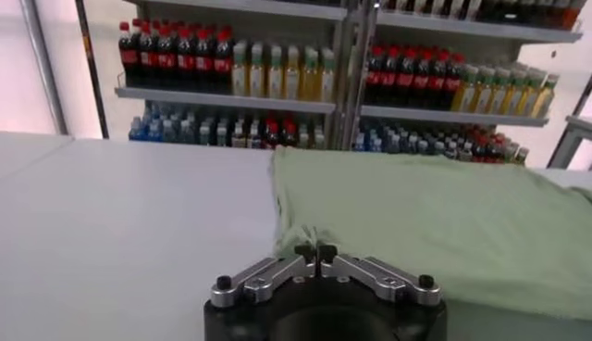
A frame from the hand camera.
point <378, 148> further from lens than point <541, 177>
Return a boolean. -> true
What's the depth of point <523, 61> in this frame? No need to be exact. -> 5 ft
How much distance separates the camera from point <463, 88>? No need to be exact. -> 4 ft
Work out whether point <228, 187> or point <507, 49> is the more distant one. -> point <507, 49>
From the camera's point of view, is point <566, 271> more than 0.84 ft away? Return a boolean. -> true
